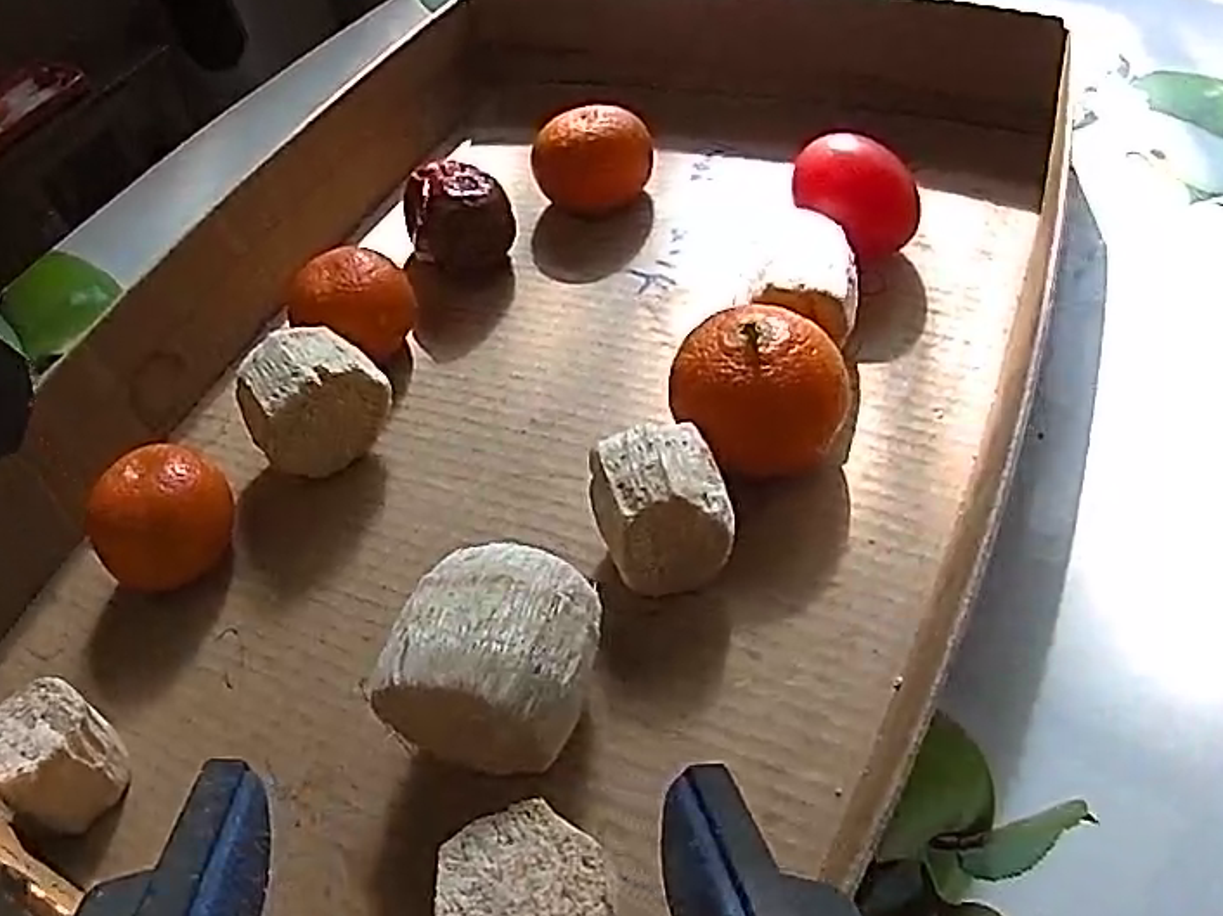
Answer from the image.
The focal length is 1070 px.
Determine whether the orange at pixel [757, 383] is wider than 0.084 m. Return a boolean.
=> False
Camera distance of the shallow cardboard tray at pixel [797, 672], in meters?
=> It's roughly 0.178 m from the lens.
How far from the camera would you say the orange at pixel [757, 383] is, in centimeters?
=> Roughly 18.8 cm from the viewpoint.
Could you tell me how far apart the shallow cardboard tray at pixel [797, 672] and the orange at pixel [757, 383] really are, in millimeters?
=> They're about 53 mm apart.
